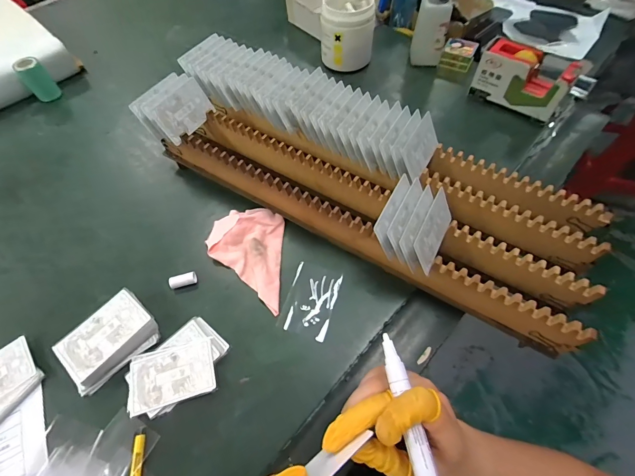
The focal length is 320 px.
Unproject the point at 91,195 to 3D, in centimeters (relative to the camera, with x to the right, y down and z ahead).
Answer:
(-33.7, -6.4, 47.9)

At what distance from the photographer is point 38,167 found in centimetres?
51.0

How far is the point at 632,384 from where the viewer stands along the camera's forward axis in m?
0.999

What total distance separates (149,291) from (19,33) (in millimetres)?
619

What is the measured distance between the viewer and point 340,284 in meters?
0.393

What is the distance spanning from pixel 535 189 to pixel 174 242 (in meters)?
0.467

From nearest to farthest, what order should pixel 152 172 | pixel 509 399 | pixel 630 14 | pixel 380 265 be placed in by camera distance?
pixel 380 265 < pixel 152 172 < pixel 630 14 < pixel 509 399

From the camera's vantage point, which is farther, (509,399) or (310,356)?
(509,399)

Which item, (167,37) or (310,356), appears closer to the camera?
(310,356)

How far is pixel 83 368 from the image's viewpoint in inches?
12.80

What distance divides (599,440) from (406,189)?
1112 millimetres

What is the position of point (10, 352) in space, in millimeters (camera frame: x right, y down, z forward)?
(-338, 126, 354)

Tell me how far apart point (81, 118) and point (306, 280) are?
0.522 m

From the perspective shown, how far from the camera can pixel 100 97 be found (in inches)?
23.93

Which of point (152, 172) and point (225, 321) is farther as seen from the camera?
point (152, 172)

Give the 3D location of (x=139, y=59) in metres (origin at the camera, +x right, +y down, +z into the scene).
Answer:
(-0.372, -0.372, 0.671)

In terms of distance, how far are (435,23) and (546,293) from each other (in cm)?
46.7

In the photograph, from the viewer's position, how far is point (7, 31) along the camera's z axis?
0.618m

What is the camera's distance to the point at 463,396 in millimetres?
985

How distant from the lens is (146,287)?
1.310 ft

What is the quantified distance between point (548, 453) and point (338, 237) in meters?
0.318

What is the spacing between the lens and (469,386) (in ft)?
3.270

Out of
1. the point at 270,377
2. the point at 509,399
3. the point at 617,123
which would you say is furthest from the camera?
the point at 617,123
